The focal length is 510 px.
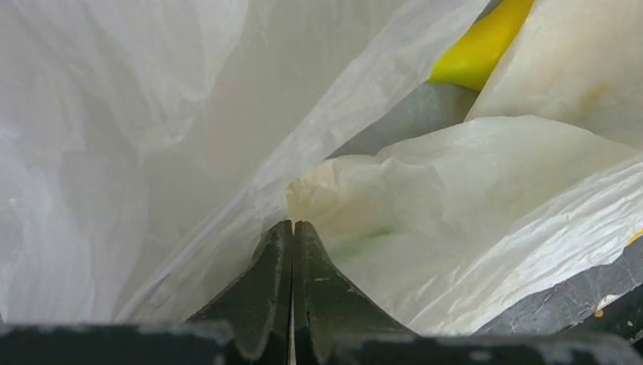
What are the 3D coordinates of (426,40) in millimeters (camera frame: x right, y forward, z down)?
(32, 156, -43)

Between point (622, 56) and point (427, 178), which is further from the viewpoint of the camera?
point (622, 56)

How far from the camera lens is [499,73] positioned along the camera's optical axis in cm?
17.3

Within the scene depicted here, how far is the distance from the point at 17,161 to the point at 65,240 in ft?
0.092

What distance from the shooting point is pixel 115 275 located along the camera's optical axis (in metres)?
0.153

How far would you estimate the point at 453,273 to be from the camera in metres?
0.147

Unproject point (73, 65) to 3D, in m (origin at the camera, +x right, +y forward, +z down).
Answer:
(-0.076, 0.153, -0.036)

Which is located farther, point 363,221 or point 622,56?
point 622,56

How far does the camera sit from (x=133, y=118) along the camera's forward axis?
15.8 centimetres

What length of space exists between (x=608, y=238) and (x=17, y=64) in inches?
7.34

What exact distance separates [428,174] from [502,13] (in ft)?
0.206

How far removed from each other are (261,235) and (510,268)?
0.073 m

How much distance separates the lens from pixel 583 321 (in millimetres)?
214

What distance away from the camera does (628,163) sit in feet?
0.498

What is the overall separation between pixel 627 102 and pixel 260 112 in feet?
0.425

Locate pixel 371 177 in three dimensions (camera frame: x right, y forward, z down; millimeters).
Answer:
(15, 159, -2)

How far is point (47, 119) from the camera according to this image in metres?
0.151

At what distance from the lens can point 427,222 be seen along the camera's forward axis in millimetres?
156

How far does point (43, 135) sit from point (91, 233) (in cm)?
3.3

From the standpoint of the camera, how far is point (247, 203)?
14.1 centimetres
